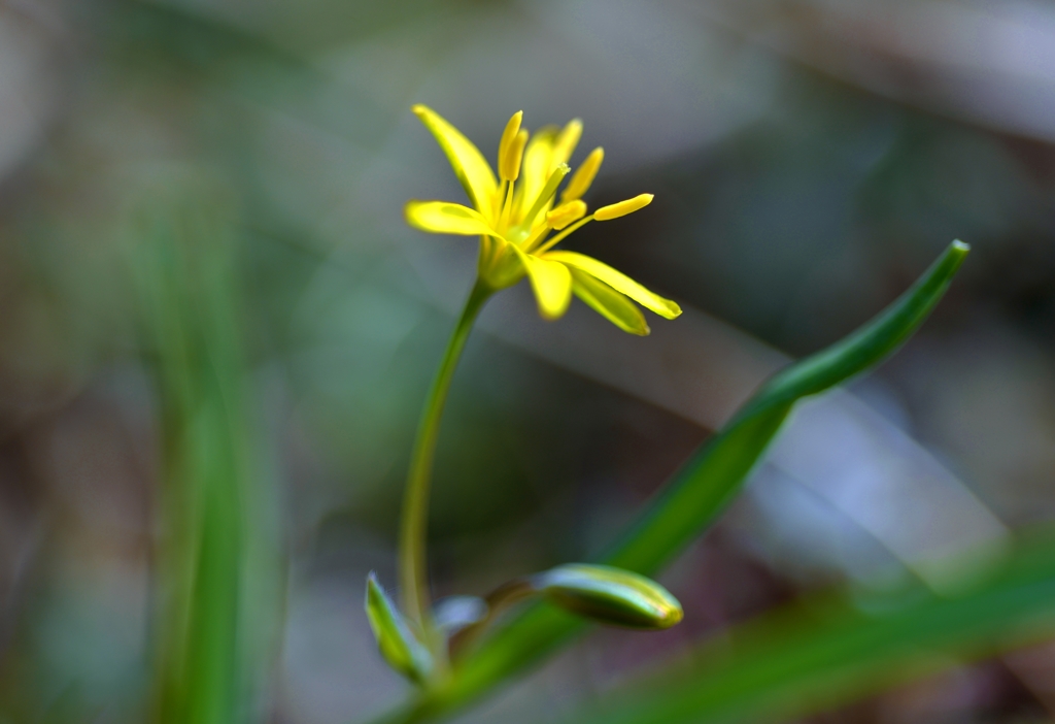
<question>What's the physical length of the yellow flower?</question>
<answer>Approx. 2.2cm.</answer>
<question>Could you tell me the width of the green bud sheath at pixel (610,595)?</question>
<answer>Approx. 0.4cm.</answer>
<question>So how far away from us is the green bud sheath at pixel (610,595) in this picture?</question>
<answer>Approx. 7.1cm.</answer>
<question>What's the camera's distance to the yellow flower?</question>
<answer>Approx. 7.0cm.</answer>
